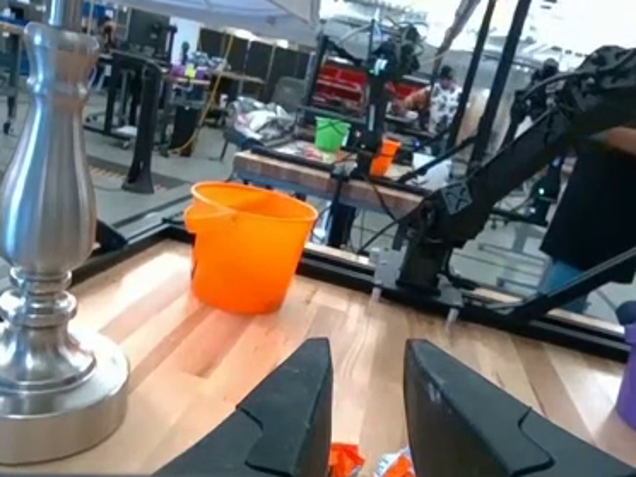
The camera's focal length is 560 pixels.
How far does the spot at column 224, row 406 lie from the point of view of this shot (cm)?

43.7 cm

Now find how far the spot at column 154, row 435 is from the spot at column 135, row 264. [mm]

340 mm

